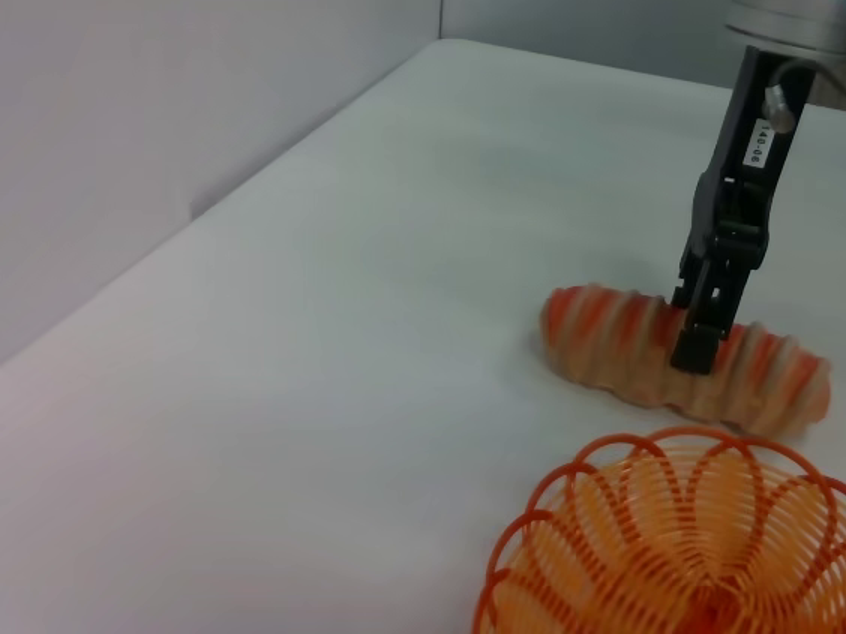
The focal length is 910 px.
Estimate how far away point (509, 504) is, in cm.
38.9
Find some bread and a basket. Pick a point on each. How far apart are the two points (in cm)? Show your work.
Bread: pixel (615, 342), depth ≈ 43.9 cm
Basket: pixel (698, 535), depth ≈ 35.5 cm
Offset in the image plane ≈ 7.1 cm
Depth offset = 43.9 − 35.5 = 8.4 cm
Total distance = √(offset in the image plane² + depth offset²) = √(7.1² + 8.4²) = 11.0 cm
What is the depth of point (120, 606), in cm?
33.9
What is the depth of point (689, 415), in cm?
44.2
